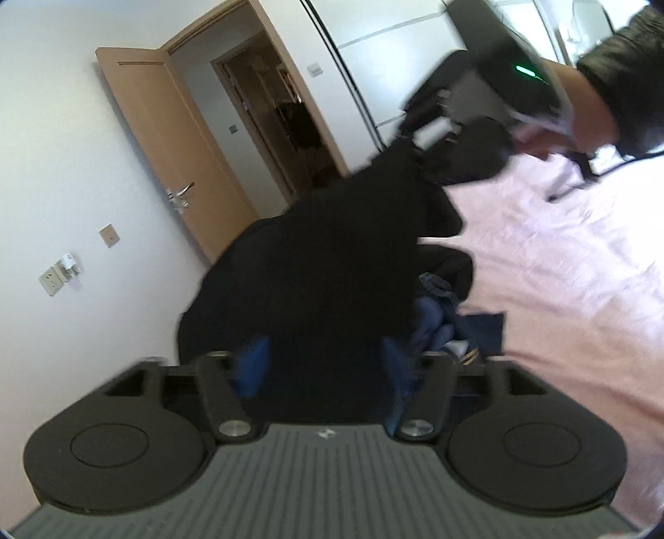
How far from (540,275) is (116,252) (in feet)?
4.468

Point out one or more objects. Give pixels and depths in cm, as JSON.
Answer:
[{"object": "pink bedspread", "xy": [560, 257], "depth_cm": 47.3}]

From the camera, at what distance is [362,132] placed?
72.84 inches

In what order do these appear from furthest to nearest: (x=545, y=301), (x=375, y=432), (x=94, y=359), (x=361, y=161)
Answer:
(x=361, y=161), (x=94, y=359), (x=545, y=301), (x=375, y=432)

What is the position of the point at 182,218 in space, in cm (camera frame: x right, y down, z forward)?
(-70.1, -25.2, 138.1)

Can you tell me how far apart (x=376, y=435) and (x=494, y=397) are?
34 mm

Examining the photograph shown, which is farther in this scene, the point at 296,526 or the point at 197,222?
the point at 197,222

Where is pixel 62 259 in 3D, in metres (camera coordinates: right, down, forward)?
(-0.924, -0.038, 0.787)

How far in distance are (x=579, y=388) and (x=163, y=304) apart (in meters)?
1.381

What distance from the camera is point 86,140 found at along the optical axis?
96.2cm

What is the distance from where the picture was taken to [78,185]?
90.5cm

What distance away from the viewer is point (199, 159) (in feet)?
5.457

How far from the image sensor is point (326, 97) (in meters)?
1.753

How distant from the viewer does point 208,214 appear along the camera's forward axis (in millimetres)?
1595

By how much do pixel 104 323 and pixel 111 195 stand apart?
1.836ft

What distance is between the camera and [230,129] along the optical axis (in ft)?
8.553

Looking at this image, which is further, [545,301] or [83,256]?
[83,256]

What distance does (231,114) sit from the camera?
251.3 cm
